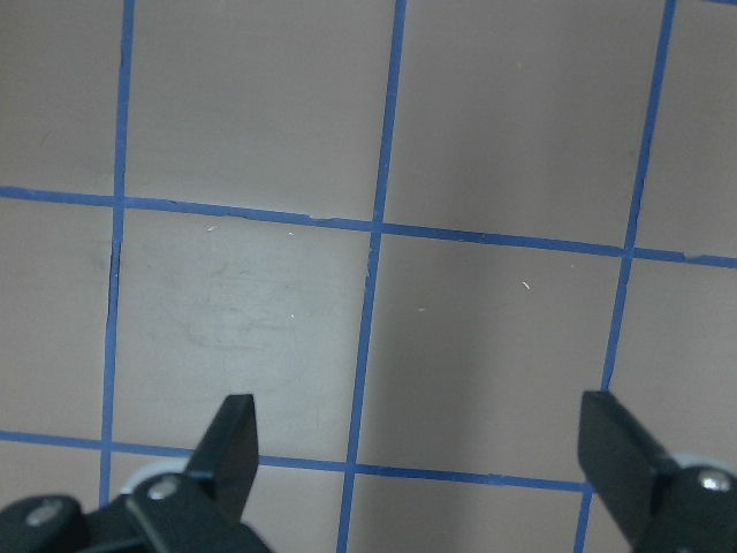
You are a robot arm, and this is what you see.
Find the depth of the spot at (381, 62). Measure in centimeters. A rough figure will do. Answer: 48 centimeters.
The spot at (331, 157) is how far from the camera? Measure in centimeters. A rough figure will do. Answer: Approximately 49 centimeters.
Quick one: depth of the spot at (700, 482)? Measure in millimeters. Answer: It's roughly 99 millimeters from the lens.
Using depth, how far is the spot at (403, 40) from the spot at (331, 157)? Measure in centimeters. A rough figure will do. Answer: The distance is about 12 centimeters.
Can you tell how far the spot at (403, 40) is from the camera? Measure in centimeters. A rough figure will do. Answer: It's 48 centimeters away.
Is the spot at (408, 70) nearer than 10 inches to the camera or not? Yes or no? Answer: No
